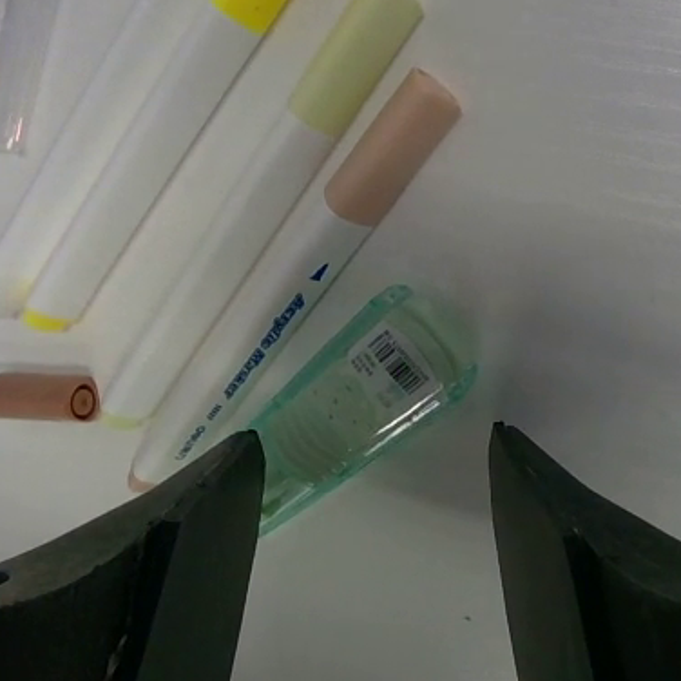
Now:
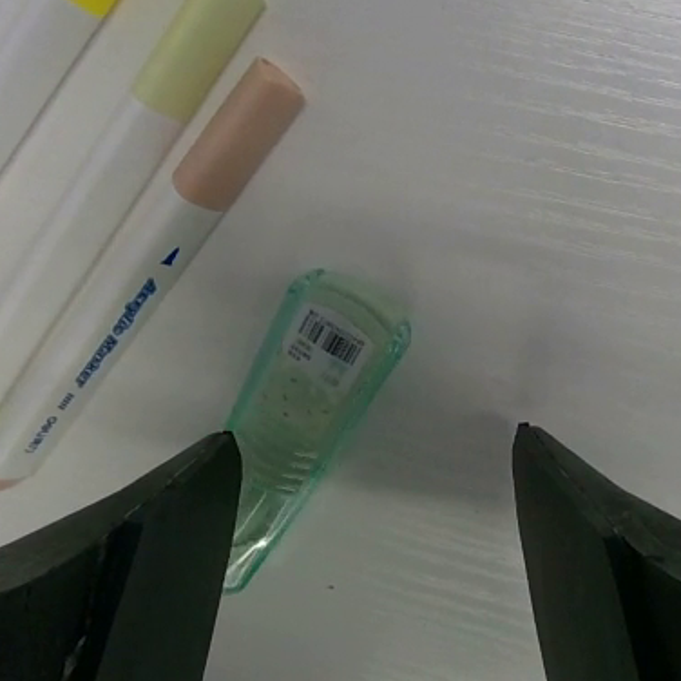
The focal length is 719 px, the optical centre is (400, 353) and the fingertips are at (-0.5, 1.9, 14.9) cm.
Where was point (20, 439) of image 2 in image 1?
[171, 446]
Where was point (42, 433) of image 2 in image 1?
[191, 442]
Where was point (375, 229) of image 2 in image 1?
[527, 244]
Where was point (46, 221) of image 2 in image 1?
[203, 236]
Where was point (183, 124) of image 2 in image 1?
[336, 138]
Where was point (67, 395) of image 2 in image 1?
[216, 406]
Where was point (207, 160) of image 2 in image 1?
[358, 174]
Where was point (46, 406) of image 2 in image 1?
[196, 415]
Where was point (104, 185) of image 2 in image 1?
[258, 200]
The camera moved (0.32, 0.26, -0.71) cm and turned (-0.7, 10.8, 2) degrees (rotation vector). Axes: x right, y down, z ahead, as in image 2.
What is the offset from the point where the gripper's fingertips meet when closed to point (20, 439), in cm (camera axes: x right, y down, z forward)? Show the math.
Match in image 1: (171, 446)
Lens distortion: small
With the camera's turn undone = (171, 446) rotated by (0.7, -10.8, -2) degrees = (14, 455)
Disparity in y = 455 - 439 = 16 px
Pixels from centre = 455 - 353 = 102 px
Depth = (focal length · move down - pixels from centre · move ahead) / disparity = (719 · 0.26 - 102 · (-0.71)) / 16 = (186.94 - (-72.42)) / 16 = 259.36 / 16 = 16.2 cm
Right of the camera = (x - centre x) · depth / focal length = (20 - 400) · 16.2 / 719 = -8.6 cm
Down from the camera = (y - centre y) · depth / focal length = (439 - 353) · 16.2 / 719 = 1.9 cm
From the fingertips = (right, down, depth) - fingertips = (-8.6, 1.9, 16.2) - (-0.5, 1.9, 14.9) = (-8.1, 0.0, 1.3) cm
Between the fingers? no
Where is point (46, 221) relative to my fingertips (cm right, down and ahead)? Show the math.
Match in image 1: (203, 236)
Lens distortion: small
With the camera's turn undone = (203, 236) rotated by (0.7, -10.8, -2) degrees = (42, 228)
Disparity in y = 228 - 221 = 7 px, too small to triangulate
Estimated depth ≈ 15.8 cm
Right of the camera = (x - centre x) · depth / focal length = (46 - 400) · 15.8 / 719 = -7.8 cm
Down from the camera = (y - centre y) · depth / focal length = (221 - 353) · 15.8 / 719 = -2.9 cm
From the fingertips = (right, down, depth) - fingertips = (-7.8, -2.9, 15.8) - (-0.5, 1.9, 14.9) = (-7.3, -4.8, 0.9) cm
Between the fingers? no
